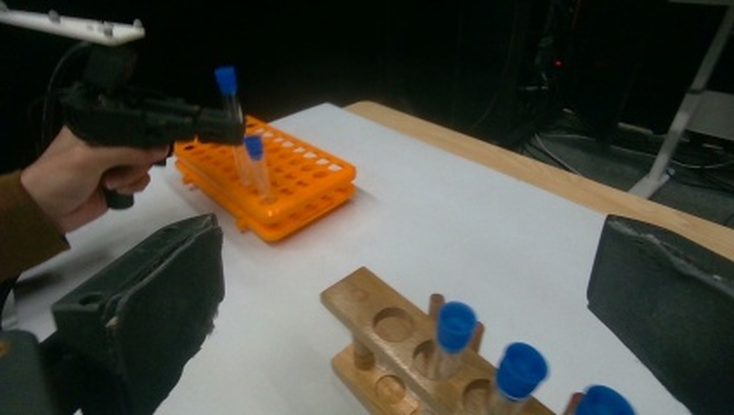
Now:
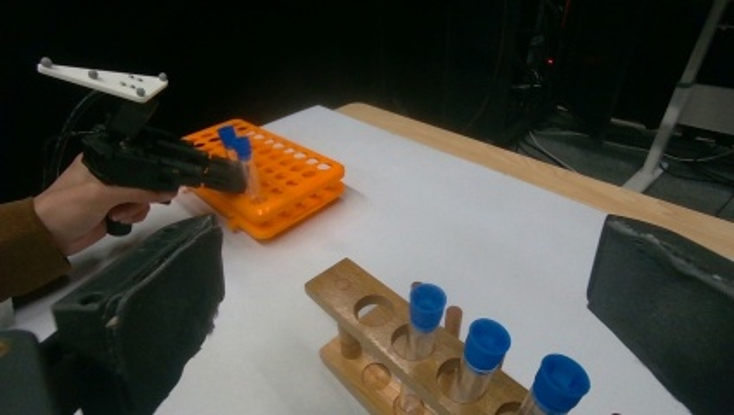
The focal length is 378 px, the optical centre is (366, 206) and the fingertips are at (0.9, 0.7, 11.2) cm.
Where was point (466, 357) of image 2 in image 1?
[498, 382]
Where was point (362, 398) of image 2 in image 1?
[375, 411]
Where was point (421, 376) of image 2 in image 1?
[444, 396]
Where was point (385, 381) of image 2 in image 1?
[399, 394]
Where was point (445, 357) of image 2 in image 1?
[471, 377]
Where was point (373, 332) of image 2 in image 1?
[393, 348]
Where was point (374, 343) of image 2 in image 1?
[395, 360]
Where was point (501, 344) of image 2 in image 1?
[537, 372]
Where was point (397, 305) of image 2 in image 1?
[417, 319]
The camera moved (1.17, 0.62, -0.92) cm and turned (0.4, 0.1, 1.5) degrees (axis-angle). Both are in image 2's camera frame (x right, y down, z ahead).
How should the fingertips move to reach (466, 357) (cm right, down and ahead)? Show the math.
In image 1: (498, 382)
Lens distortion: small
Without the rotation = (498, 382) rotated by (-0.4, -0.1, -1.5) degrees = (502, 382)
Shift in x = 502 - 466 = 36 px
Pixels from centre = 502 - 366 = 136 px
Depth = (focal length * move right - pixels from centre * move ahead) / shift = (378 * 1.17 - 136 * (-0.92)) / 36 = (442.26 - (-125.12)) / 36 = 567.38 / 36 = 15.8 cm
Right of the camera = (x - centre x) * depth / focal length = (466 - 366) * 15.8 / 378 = 4.2 cm
Down from the camera = (y - centre y) * depth / focal length = (357 - 206) * 15.8 / 378 = 6.3 cm
Offset = (right, down, depth) - fingertips = (4.2, 6.3, 15.8) - (0.9, 0.7, 11.2) = (3.3, 5.6, 4.6) cm
Between the fingers? no
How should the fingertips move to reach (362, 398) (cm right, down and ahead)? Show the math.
In image 1: (375, 411)
Lens distortion: small
Without the rotation = (375, 411) rotated by (-0.4, -0.1, -1.5) degrees = (380, 414)
Shift in x = 380 - 362 = 18 px
Pixels from centre = 380 - 366 = 14 px
Depth = (focal length * move right - pixels from centre * move ahead) / shift = (378 * 1.17 - 14 * (-0.92)) / 18 = (442.26 - (-12.88)) / 18 = 455.14 / 18 = 25.3 cm
Right of the camera ~ -0.2 cm
Down from the camera ~ 13.0 cm
Offset = (right, down, depth) - fingertips = (-0.2, 13.0, 25.3) - (0.9, 0.7, 11.2) = (-1.1, 12.3, 14.1) cm
Between the fingers? no
